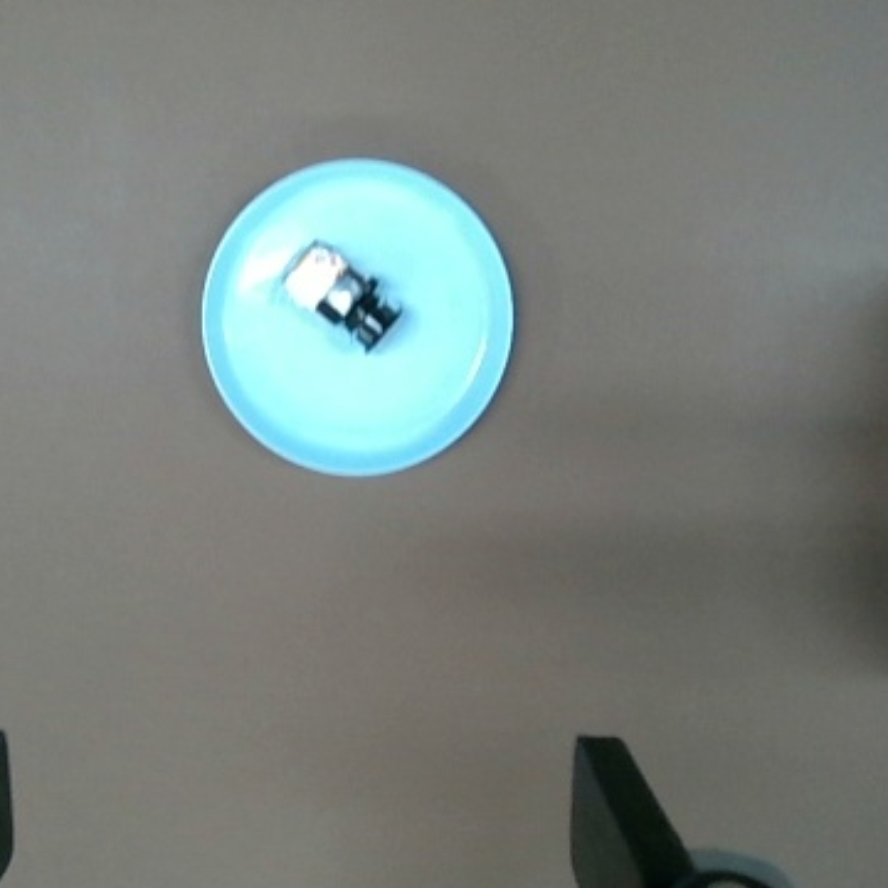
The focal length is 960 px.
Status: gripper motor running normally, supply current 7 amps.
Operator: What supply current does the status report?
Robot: 7 amps
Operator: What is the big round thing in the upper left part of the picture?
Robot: A light blue plate
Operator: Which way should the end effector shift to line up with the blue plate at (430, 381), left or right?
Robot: Right.
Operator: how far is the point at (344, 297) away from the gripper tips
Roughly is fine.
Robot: 17 inches.
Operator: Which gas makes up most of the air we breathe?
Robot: Nitrogen
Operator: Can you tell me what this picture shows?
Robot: A small black, white and silver object rests on a round item on a plain grey-brown surface, with dark gripper parts at the bottom edge.
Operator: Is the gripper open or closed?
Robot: The gripper is open, with its fingers spread wide apart.
